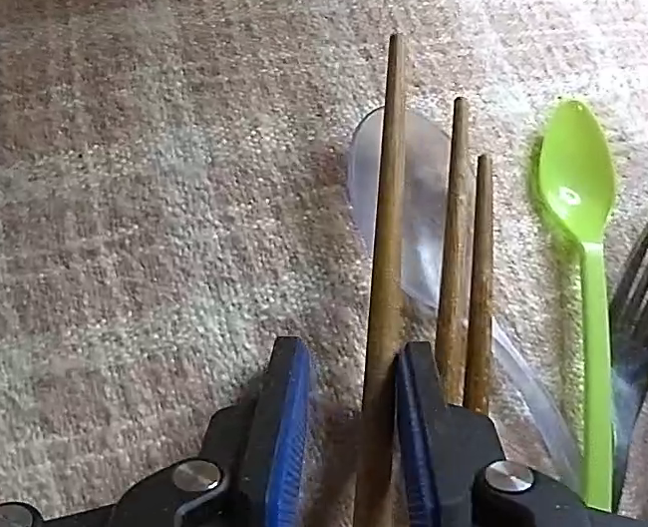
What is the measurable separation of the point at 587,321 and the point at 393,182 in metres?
0.062

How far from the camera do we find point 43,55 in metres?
0.135

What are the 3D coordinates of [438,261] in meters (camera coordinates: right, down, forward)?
(0.028, 0.000, 0.148)

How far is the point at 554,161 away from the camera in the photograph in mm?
161

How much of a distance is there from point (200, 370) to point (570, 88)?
141mm

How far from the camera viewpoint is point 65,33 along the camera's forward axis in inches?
5.46

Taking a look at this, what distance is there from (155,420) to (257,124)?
7.3 cm

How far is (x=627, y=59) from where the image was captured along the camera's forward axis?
0.195 m

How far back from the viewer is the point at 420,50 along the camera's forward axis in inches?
6.58

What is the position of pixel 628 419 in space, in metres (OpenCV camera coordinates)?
(0.081, 0.044, 0.148)

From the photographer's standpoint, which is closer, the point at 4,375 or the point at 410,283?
the point at 4,375

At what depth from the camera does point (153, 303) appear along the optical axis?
5.02 inches

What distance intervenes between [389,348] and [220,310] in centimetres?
3.7

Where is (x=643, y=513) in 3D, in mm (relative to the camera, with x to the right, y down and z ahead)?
(87, 71, 143)

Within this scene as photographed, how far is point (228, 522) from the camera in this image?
7.7 cm

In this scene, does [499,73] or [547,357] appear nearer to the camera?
[547,357]

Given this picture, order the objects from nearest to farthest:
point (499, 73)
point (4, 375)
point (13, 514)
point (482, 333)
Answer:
point (13, 514), point (4, 375), point (482, 333), point (499, 73)

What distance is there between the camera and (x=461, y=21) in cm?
17.5

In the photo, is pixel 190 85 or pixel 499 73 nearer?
pixel 190 85

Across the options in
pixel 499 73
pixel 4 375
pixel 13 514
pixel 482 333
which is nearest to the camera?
pixel 13 514

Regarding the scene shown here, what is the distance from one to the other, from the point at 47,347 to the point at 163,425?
1.14 inches

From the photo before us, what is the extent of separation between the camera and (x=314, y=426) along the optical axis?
12.9cm
